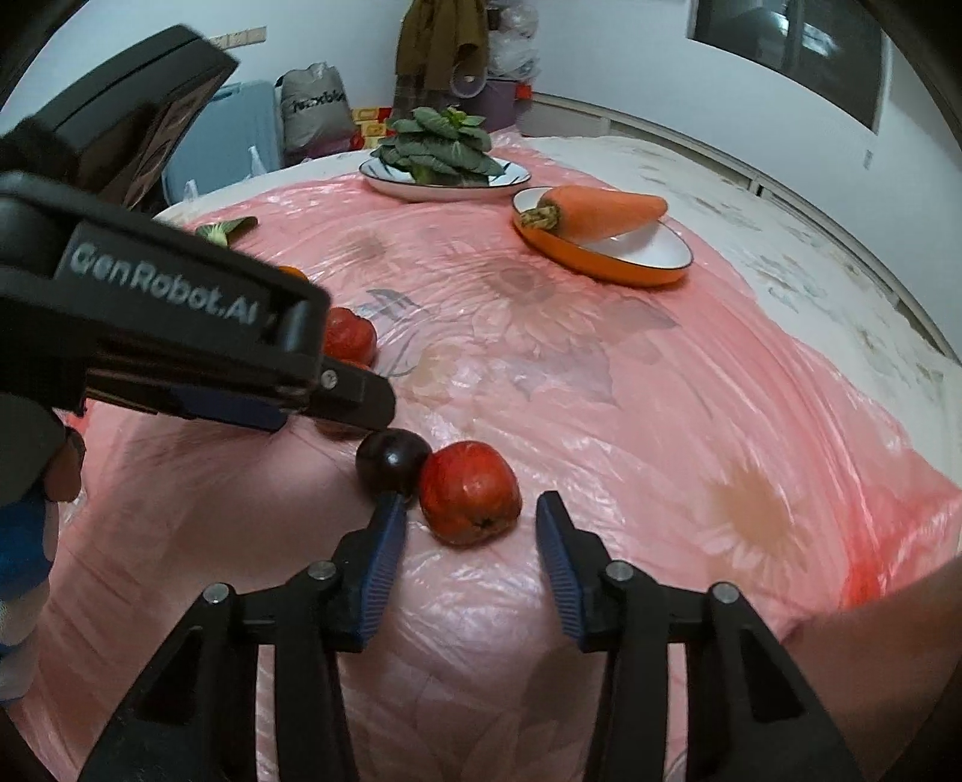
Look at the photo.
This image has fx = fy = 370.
If this photo were flipped upside down, would the end red fruit located at (471, 501) appear below the carrot?
A) yes B) no
B
Sorting the end red fruit located at (471, 501) and the carrot by pixel row counted from the top, largest first, which ends up first in the list: the end red fruit located at (471, 501) or the carrot?
A) the end red fruit B) the carrot
A
Should the photographer's focus distance for the dark plum be set farther or nearer compared with that for the carrot?
A) farther B) nearer
B
Seen from behind a backlit sign showing this photo, does the dark plum appear to the right or left of the carrot?
A) left B) right
B
If this image had been mistakenly mirrored left-to-right, on which side of the carrot would the dark plum appear, left or right?
A) left B) right
B
Is it correct to say that the dark plum sits farther from the camera than the carrot?
A) no B) yes
A
